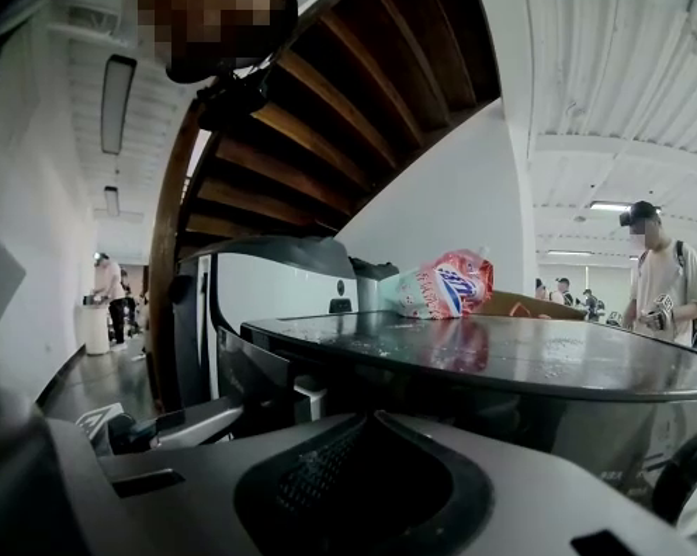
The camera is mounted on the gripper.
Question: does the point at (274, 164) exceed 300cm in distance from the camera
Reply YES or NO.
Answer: NO

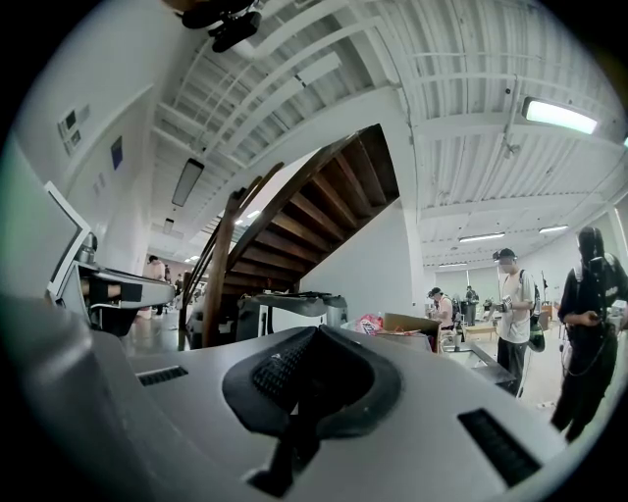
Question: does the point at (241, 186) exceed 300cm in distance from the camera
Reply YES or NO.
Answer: NO

